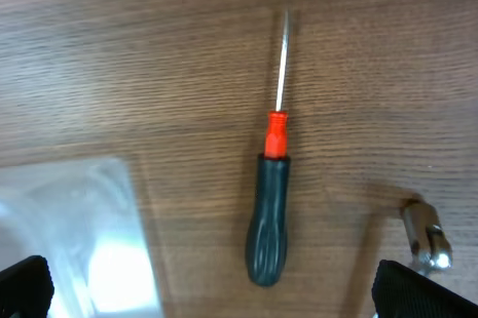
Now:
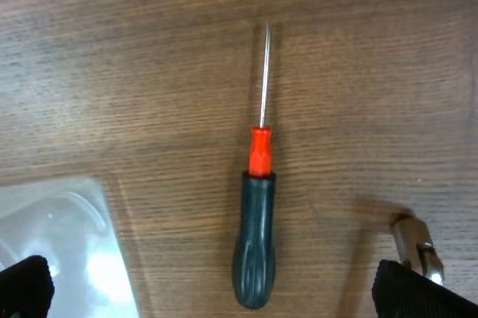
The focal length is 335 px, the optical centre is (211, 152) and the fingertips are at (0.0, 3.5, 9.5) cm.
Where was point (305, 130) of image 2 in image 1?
[320, 115]
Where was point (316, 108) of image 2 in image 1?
[330, 94]
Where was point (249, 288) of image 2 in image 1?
[261, 268]
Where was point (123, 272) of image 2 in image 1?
[143, 250]
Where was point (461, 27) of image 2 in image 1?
[476, 16]
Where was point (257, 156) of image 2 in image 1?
[273, 139]
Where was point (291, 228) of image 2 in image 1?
[303, 211]
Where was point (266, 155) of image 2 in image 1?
[282, 138]
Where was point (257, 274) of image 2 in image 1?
[270, 255]
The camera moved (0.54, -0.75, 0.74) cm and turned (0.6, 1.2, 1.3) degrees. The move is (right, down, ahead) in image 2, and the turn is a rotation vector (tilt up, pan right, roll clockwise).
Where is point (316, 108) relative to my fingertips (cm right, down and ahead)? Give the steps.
Match in image 1: (330, 94)
Lens distortion: small
Without the rotation = (330, 94) rotated by (-0.6, -1.2, -1.3) degrees = (321, 95)
Shift in y = 95 − 108 = -13 px
Pixels from centre = 95 − 152 = -57 px
Depth = (focal length × move down − pixels from centre × move ahead) ÷ shift = (335 × (-0.75) − (-57) × 0.74) ÷ (-13) = (-251.25 − (-42.18)) ÷ (-13) = -209.07 ÷ (-13) = 16.1 cm
Right of the camera = (x − centre x) × depth ÷ focal length = (316 − 211) × 16.1 ÷ 335 = 5.0 cm
Down from the camera = (y − centre y) × depth ÷ focal length = (108 − 152) × 16.1 ÷ 335 = -2.1 cm
Offset = (right, down, depth) − fingertips = (5.0, -2.1, 16.1) − (0.0, 3.5, 9.5) = (5.0, -5.6, 6.6) cm
Between the fingers? no
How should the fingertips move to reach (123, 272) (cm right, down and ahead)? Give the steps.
Match in image 1: (143, 250)
Lens distortion: small
Without the rotation = (143, 250) rotated by (-0.6, -1.2, -1.3) degrees = (138, 256)
Shift in y = 256 − 272 = -16 px
Pixels from centre = 256 − 152 = 104 px
Depth = (focal length × move down − pixels from centre × move ahead) ÷ shift = (335 × (-0.75) − 104 × 0.74) ÷ (-16) = (-251.25 − 76.96) ÷ (-16) = -328.21 ÷ (-16) = 20.5 cm
Right of the camera = (x − centre x) × depth ÷ focal length = (123 − 211) × 20.5 ÷ 335 = -5.4 cm
Down from the camera = (y − centre y) × depth ÷ focal length = (272 − 152) × 20.5 ÷ 335 = 7.3 cm
Offset = (right, down, depth) − fingertips = (-5.4, 7.3, 20.5) − (0.0, 3.5, 9.5) = (-5.4, 3.8, 11.0) cm
Between the fingers? no
